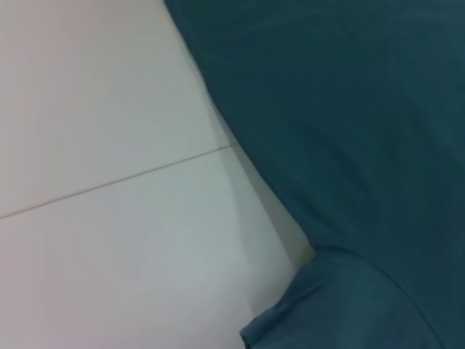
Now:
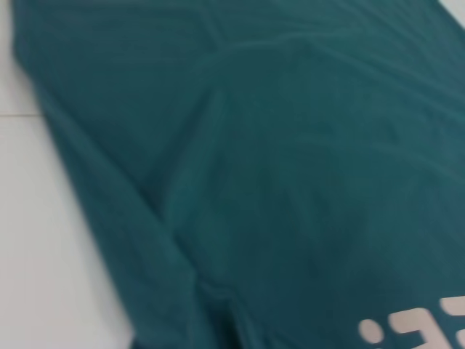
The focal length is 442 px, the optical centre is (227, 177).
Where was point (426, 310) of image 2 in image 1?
out of view
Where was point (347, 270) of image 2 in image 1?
out of view
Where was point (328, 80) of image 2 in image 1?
[447, 43]
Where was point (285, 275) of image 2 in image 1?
[463, 210]
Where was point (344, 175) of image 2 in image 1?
out of view
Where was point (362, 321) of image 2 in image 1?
out of view
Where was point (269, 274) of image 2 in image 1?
[450, 212]
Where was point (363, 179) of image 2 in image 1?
out of view
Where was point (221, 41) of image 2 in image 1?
[349, 35]
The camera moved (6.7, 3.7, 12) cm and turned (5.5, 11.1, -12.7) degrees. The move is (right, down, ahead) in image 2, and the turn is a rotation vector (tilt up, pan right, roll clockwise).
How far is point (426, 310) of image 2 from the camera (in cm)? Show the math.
Match in image 1: out of view, so can't triangulate
Depth by eye ≈ 26.1 cm
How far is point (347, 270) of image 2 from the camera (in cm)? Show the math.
Match in image 1: out of view, so can't triangulate
Depth by eye ≈ 26.4 cm
